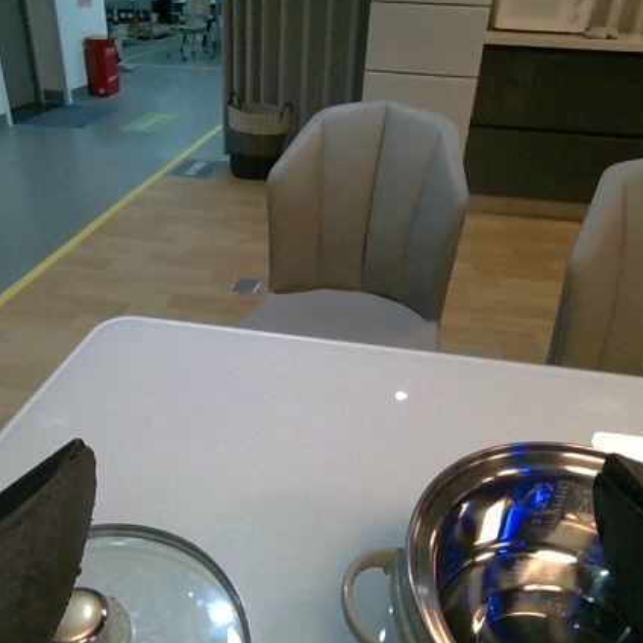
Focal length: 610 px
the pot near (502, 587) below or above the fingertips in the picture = below
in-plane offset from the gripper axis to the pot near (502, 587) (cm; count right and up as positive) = +14.2, -29.2
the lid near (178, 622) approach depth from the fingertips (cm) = 21.1
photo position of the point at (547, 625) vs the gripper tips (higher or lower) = lower
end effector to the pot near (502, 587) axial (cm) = 20.1
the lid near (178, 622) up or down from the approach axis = down
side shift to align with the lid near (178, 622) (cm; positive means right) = -9.1
